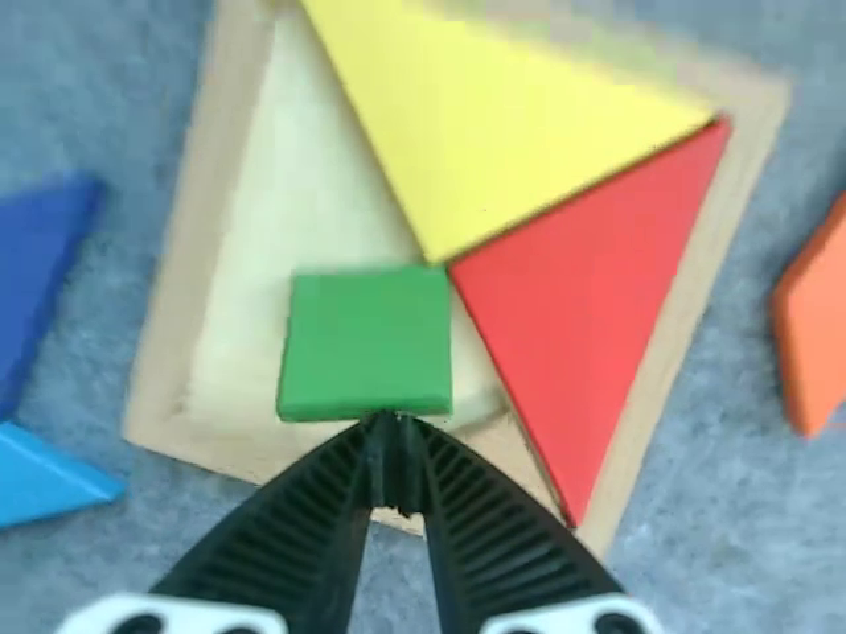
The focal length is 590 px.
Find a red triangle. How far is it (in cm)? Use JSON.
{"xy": [580, 329], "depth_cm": 13.7}
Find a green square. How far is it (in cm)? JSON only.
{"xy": [369, 344], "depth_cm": 12.7}
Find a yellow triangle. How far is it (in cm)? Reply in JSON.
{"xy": [491, 131], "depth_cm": 13.1}
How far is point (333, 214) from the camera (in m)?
0.141
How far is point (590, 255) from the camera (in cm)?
13.5
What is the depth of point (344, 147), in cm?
13.8
